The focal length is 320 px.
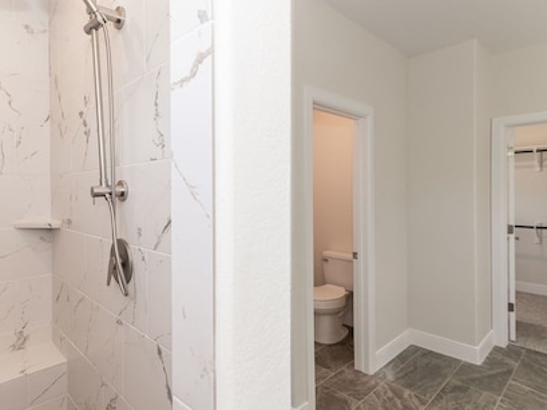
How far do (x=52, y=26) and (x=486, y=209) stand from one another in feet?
10.9

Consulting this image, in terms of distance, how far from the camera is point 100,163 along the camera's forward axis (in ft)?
3.36

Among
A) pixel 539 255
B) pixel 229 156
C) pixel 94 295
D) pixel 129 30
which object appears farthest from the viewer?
pixel 539 255

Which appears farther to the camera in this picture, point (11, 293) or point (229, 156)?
point (11, 293)

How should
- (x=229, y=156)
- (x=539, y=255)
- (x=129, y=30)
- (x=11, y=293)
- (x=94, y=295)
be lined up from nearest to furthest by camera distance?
(x=229, y=156)
(x=129, y=30)
(x=94, y=295)
(x=11, y=293)
(x=539, y=255)

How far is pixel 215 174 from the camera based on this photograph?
0.48m

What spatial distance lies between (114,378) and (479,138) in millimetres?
2974

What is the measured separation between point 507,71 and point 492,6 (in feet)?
3.10

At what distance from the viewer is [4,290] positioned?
1.40 m

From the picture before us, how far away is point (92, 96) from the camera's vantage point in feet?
3.75

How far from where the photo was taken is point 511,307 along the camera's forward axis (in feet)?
10.5

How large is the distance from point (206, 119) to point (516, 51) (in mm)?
3451

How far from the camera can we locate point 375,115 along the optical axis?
2544mm

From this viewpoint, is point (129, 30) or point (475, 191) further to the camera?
point (475, 191)

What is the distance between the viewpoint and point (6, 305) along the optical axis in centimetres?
141

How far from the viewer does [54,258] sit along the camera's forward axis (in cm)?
154

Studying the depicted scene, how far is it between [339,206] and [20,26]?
2.87 meters

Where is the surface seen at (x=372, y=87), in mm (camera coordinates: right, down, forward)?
(692, -881, 2527)

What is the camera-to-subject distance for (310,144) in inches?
78.0

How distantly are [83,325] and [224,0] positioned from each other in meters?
1.37

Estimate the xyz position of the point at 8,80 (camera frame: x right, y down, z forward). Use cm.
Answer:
(-134, -63, 138)

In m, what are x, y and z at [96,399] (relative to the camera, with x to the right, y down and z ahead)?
(-0.70, 0.77, 1.16)

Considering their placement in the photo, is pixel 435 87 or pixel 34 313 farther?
pixel 435 87
